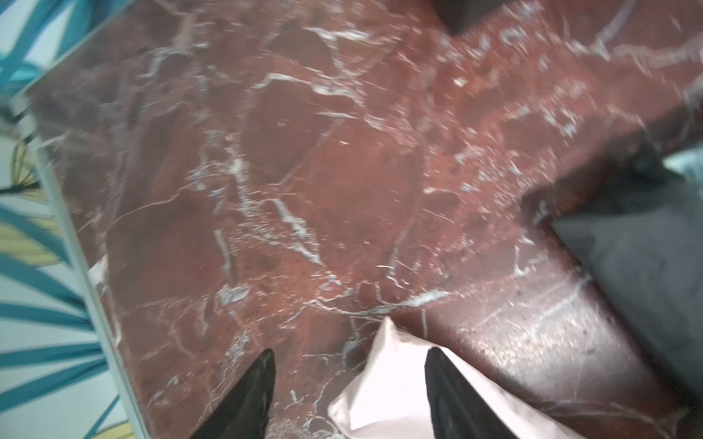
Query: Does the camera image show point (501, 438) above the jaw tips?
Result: No.
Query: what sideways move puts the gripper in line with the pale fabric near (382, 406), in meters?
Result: Right 0.021 m.
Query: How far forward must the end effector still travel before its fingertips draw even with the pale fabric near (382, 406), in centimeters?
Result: 3.3 cm.
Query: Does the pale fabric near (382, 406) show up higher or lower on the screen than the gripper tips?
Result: Lower.
